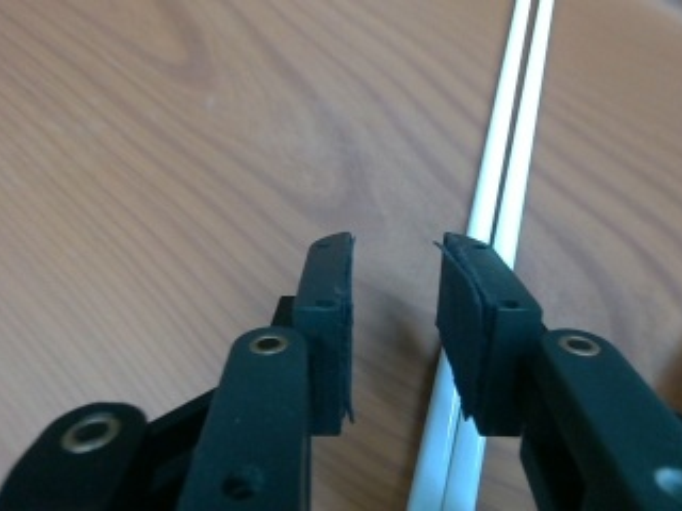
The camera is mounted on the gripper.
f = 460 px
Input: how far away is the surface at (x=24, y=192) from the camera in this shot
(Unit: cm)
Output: 13.7 cm
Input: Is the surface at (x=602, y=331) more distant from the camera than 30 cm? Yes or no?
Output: No
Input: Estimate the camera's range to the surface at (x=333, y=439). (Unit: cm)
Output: 11.2 cm
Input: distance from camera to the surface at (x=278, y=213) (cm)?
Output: 13.4 cm
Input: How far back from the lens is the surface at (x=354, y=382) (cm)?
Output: 11.7 cm
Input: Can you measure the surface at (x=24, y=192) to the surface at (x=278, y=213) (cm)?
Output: 7.4 cm
